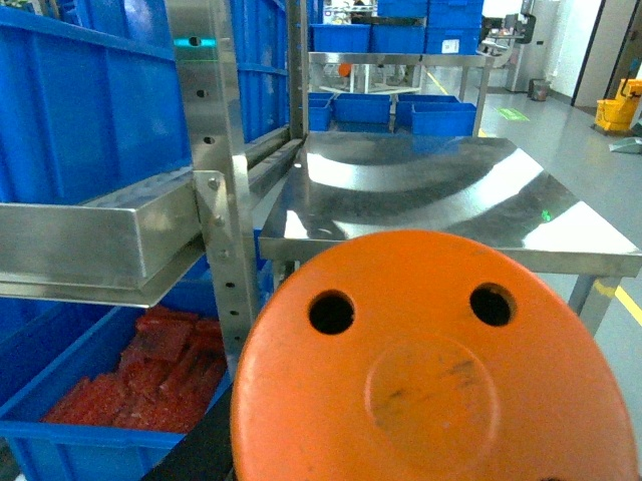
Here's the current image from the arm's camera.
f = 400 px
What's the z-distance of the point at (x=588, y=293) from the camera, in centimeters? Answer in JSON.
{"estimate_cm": 61}
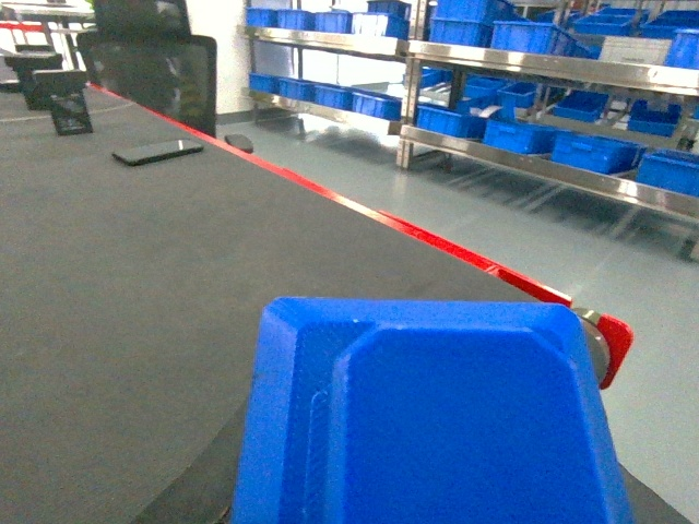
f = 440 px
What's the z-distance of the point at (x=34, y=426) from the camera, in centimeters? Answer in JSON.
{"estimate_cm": 32}
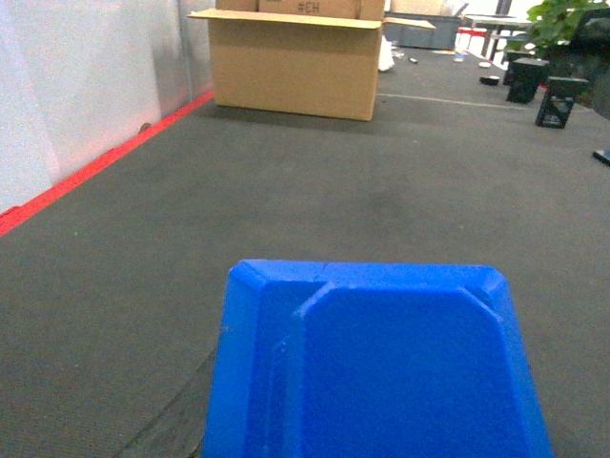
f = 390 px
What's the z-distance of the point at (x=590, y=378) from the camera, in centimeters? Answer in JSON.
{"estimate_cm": 37}
